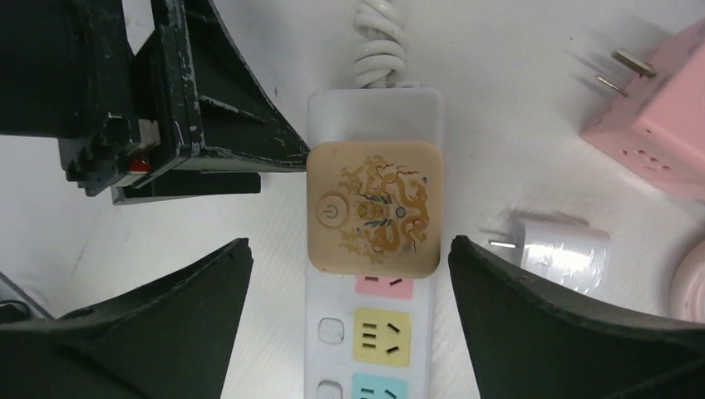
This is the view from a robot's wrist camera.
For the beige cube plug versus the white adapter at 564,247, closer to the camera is the beige cube plug.
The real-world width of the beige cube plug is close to fifty-five millimetres.
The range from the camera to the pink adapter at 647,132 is one hundred forty-seven millimetres.
